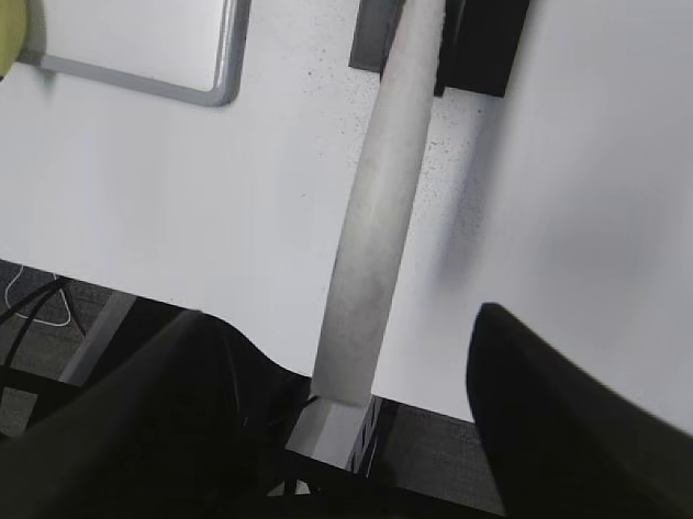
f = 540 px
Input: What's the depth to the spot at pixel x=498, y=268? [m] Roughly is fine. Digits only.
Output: 0.30
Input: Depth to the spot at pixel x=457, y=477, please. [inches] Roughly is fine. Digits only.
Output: 49
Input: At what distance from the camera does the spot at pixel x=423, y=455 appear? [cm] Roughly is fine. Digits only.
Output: 122
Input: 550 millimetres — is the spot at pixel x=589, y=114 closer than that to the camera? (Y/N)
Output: Y
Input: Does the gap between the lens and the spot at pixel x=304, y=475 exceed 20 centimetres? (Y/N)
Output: Y
